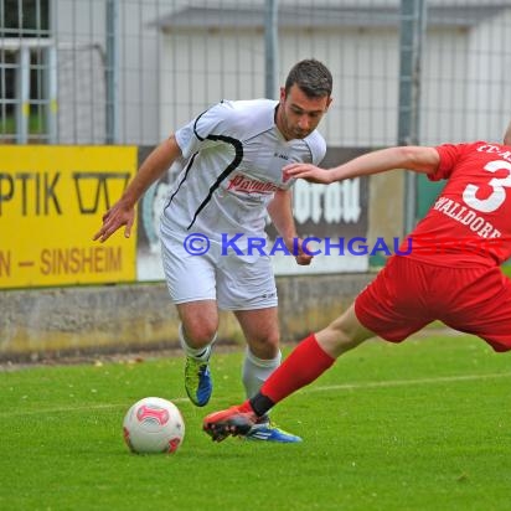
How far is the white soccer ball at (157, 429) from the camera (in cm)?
1589.8
